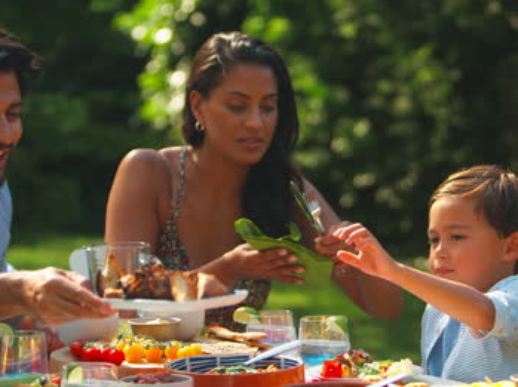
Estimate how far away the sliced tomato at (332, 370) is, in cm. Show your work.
Edges: (320, 372), (342, 372)
Actual span: about 5.4 cm
Span in the image = 342 - 320 = 22 px
Focal length: about 1000 px
Distance from the camera = focal length * actual span / span in the image = 1000 * 5.4 / 22 = 245.5 cm
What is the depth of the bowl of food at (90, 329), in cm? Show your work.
Edges: (55, 333), (118, 323)
Actual span: about 18.5 cm
Span in the image = sqrt((118 - 55)^2 + (333 - 323)^2) = 64 px
Distance from the camera = focal length * actual span / span in the image = 1000 * 18.5 / 64 = 289.1 cm
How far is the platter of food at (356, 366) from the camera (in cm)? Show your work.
Edges: (306, 368), (420, 370)
Actual span: about 28.7 cm
Span in the image = sqrt((420 - 306)^2 + (370 - 368)^2) = 114 px
Distance from the camera = focal length * actual span / span in the image = 1000 * 28.7 / 114 = 251.8 cm
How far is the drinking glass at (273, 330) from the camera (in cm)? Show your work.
Edges: (245, 330), (296, 330)
Actual span: about 14.7 cm
Span in the image = 296 - 245 = 51 px
Distance from the camera = focal length * actual span / span in the image = 1000 * 14.7 / 51 = 288.2 cm
